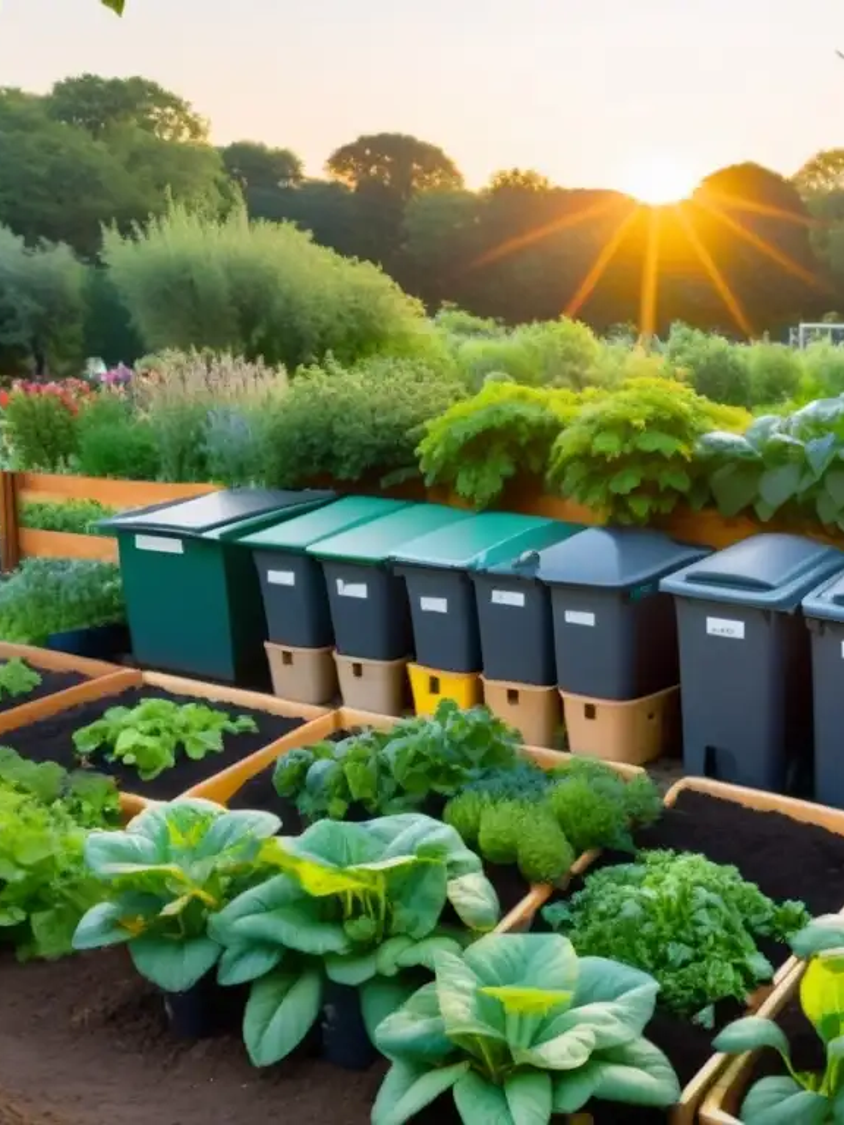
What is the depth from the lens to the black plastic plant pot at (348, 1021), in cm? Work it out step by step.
Edge pixels: (328, 983), (357, 1070)
Actual size across the view ≈ 19.6 cm
Apparent size = √((357 - 328)² + (1070 - 983)²) = 92 px
Focal length ≈ 1180 px
Depth = focal length × actual size / apparent size = 1180 × 19.6 / 92 = 251.4 cm
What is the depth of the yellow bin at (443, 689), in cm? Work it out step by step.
Edge pixels: (410, 689), (481, 689)
Actual size across the view ≈ 33.3 cm
Apparent size = 481 - 410 = 71 px
Depth = focal length × actual size / apparent size = 1180 × 33.3 / 71 = 553.4 cm
